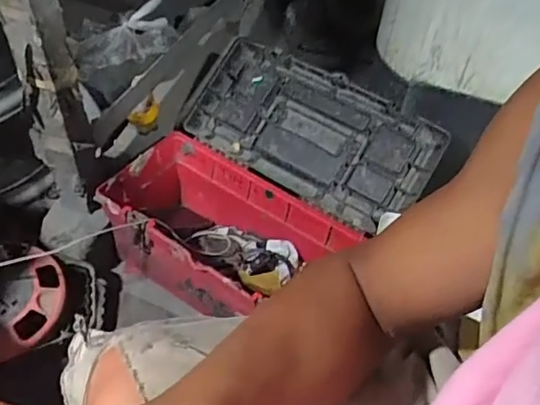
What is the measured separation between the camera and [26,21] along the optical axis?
25.36 inches

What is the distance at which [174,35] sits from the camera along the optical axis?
3.578 feet

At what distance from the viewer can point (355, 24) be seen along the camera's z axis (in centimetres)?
145.9

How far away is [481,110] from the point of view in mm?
891

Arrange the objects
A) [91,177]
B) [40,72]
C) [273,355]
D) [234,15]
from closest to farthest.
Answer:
[273,355] → [40,72] → [91,177] → [234,15]

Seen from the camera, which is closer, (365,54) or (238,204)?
(238,204)

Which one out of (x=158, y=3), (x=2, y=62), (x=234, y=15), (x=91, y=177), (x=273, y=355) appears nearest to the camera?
(x=273, y=355)

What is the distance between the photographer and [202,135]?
0.997 meters

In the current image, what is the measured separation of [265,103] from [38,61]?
395 millimetres

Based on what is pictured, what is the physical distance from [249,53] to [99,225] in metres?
0.402

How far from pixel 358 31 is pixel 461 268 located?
120.5 cm

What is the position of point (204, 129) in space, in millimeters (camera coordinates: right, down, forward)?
(-115, -129, 996)

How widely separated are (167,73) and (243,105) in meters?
0.169

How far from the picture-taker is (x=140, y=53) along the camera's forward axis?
102.2 centimetres

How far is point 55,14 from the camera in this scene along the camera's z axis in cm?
69.3

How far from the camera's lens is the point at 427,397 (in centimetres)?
44.0

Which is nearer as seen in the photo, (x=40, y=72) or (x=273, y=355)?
(x=273, y=355)

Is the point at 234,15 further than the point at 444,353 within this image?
Yes

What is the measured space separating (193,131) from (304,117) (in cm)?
19.5

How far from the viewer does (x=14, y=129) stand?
0.917 m

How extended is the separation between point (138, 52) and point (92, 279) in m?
0.417

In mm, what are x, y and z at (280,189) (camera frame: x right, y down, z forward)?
(18, -22, 919)

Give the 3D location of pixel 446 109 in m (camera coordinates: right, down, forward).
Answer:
(0.279, -0.147, 0.895)
